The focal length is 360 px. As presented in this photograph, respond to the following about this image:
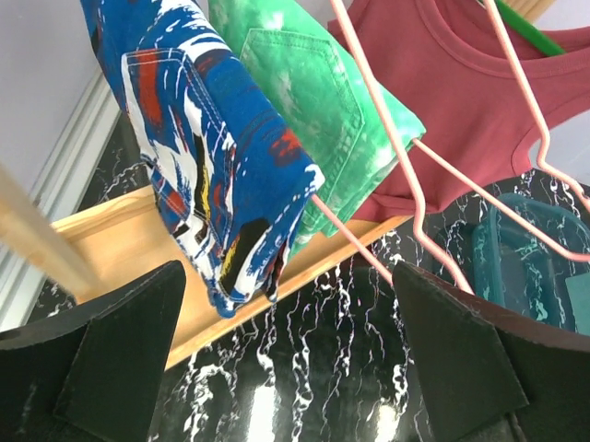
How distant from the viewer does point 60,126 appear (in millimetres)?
577

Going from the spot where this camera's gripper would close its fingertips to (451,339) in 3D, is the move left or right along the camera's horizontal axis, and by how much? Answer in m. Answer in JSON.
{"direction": "right", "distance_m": 0.045}

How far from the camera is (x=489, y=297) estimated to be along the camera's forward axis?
24.43 inches

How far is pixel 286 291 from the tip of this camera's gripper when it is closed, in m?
0.375

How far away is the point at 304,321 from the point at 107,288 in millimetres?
289

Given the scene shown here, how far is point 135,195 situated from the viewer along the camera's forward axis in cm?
50.7

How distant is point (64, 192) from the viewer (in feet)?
1.784

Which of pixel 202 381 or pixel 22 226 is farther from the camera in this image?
pixel 202 381

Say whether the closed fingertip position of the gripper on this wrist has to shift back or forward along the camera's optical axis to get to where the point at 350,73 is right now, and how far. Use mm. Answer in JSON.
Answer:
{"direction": "forward", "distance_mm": 67}

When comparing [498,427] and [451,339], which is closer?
[498,427]

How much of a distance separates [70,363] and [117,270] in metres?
0.483

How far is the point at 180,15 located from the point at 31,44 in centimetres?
40.4

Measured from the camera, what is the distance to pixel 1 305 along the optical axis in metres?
0.471

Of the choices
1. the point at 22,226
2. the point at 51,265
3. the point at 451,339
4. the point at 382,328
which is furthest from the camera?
the point at 382,328

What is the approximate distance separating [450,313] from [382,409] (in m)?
0.517

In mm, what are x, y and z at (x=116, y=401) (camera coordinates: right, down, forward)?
(-46, 46, 92)

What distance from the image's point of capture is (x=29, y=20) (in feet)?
1.481

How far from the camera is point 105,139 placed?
1.934 feet

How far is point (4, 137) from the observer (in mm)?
456

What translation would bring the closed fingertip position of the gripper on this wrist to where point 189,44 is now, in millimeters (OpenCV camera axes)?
(-57, -118, 46)

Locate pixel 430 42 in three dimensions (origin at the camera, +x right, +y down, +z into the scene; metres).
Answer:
(0.157, -0.214, 0.419)

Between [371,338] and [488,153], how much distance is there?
0.325 meters

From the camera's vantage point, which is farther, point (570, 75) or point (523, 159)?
point (523, 159)

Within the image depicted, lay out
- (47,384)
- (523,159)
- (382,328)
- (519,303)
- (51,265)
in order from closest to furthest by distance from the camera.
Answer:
(47,384), (51,265), (523,159), (382,328), (519,303)

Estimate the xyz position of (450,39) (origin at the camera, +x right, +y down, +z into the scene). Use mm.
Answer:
(175, -211, 404)

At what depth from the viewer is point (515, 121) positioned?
42.2cm

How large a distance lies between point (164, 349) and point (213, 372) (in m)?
0.410
